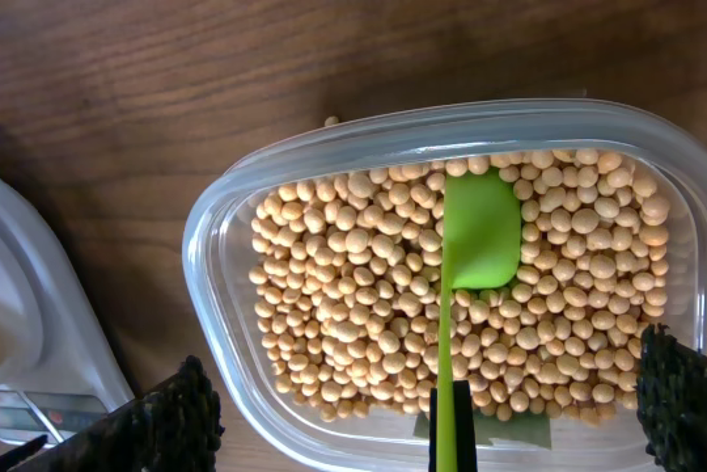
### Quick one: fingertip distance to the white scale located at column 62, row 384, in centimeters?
29.1

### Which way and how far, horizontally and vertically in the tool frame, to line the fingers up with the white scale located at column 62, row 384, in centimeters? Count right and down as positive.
(-22.5, 12.9)

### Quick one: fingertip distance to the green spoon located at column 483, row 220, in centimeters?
5.7

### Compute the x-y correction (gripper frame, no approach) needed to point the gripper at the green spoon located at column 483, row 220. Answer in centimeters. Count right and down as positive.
(2.2, -2.0)

